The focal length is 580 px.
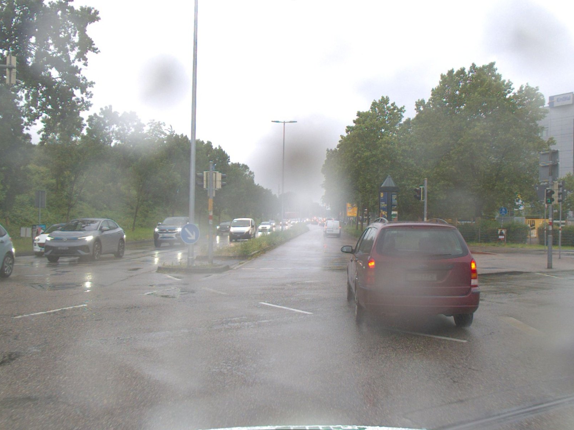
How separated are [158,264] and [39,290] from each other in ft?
16.7

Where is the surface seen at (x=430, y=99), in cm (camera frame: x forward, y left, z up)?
(5732, -1422, 1097)

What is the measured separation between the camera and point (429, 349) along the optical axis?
712cm

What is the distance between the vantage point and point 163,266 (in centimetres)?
1713

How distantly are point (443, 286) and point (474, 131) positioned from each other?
46.4m

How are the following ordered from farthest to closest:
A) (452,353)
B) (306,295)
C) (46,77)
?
1. (46,77)
2. (306,295)
3. (452,353)

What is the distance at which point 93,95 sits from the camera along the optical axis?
115ft

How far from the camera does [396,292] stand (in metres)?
7.31

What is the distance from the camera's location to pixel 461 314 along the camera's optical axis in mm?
7217

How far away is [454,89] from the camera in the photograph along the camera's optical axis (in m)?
53.1

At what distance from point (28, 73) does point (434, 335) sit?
2983 cm

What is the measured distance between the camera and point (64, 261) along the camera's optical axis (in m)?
21.8

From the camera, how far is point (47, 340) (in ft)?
23.2

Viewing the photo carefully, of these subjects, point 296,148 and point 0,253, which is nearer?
point 0,253

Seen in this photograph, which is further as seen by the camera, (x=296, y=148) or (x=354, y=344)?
(x=296, y=148)

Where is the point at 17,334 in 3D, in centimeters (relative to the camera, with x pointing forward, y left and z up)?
(750, 347, -148)

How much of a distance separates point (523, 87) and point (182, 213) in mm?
43308

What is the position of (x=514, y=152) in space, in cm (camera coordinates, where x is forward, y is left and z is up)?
(5095, -2013, 522)

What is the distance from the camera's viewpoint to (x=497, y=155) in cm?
5406

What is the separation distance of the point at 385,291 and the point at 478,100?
4758 cm

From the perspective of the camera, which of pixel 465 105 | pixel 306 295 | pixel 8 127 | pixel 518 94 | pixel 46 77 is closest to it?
pixel 306 295

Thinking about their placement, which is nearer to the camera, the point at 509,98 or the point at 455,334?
the point at 455,334

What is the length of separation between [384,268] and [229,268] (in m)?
11.1
